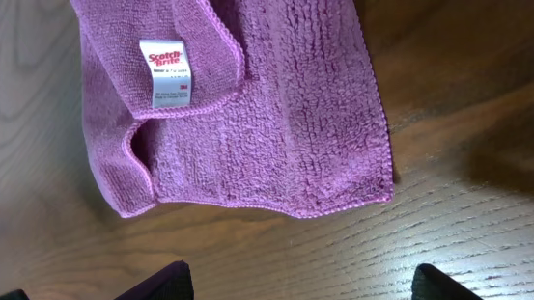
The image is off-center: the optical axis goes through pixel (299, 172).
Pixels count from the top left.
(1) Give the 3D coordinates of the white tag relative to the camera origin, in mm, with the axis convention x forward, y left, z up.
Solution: (154, 67, 59)
